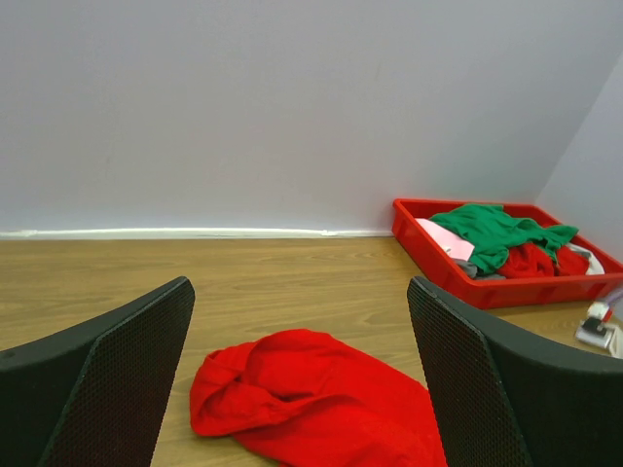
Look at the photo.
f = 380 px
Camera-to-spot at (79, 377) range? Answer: Looks like 79 mm.
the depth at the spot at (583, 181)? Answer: I'd estimate 870 mm.
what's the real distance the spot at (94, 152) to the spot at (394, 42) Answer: 528 mm or so.
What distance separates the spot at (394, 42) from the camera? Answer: Roughly 644 mm from the viewpoint.
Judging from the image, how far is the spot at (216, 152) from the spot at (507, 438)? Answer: Straight line: 653 mm.
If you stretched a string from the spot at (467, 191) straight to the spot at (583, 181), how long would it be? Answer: 262 mm or so.
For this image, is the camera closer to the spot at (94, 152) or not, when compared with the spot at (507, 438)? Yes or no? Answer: No.
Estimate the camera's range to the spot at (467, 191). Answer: Maybe 896 mm.
